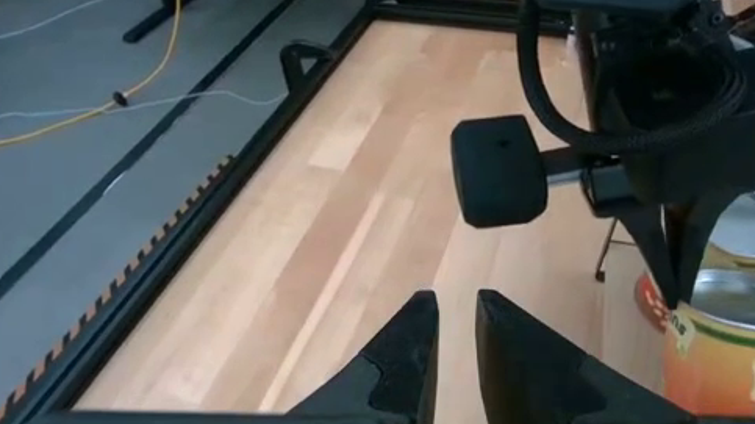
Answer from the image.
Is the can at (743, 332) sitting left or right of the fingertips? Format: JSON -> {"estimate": "right"}
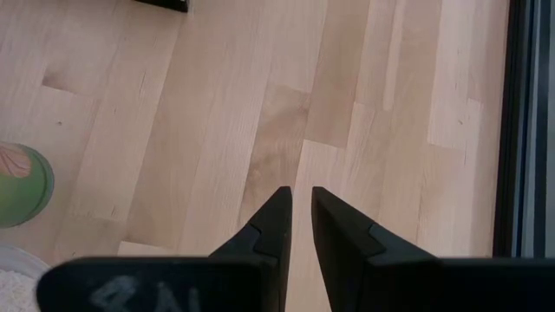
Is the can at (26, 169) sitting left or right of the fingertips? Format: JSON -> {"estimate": "left"}
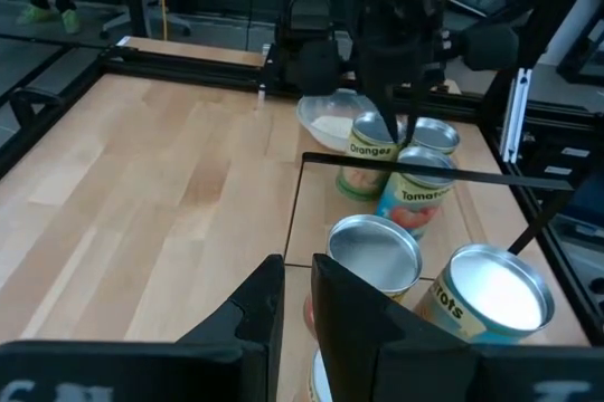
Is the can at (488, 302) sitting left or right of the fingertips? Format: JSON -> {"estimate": "right"}
